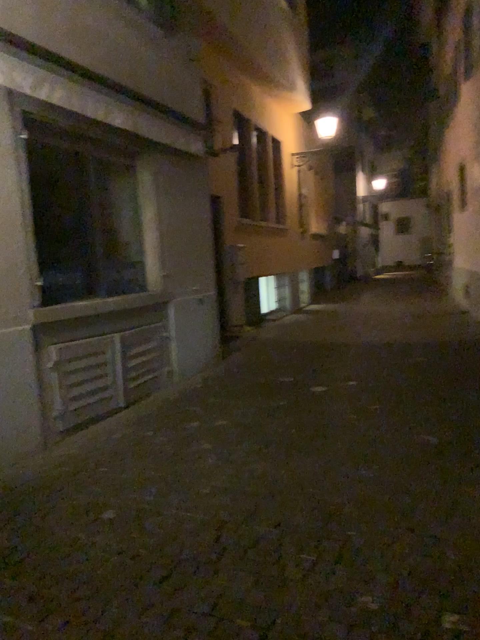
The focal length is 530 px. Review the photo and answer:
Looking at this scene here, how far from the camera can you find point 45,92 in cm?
414

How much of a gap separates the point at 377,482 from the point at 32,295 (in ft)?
9.92

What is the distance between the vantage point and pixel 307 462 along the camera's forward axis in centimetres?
392

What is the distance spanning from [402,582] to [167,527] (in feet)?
4.22

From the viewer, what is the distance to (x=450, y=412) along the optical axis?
4770mm

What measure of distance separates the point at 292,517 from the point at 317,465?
793 millimetres

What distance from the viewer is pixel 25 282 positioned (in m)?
4.22

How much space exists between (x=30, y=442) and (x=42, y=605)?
6.49 ft

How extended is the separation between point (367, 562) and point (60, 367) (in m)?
3.05

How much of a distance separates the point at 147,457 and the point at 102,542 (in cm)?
118

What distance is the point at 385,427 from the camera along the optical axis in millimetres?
4559

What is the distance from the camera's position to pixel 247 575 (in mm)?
2570

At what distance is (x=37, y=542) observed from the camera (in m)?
2.88

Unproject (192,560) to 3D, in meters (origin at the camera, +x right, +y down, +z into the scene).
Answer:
(-0.24, 1.25, 2.70)

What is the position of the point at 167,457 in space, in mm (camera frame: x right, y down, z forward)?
(-541, 1095, 4035)

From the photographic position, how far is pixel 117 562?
269cm

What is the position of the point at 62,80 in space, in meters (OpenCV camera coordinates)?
(-1.43, -1.88, 4.30)

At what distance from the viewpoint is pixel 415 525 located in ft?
9.86
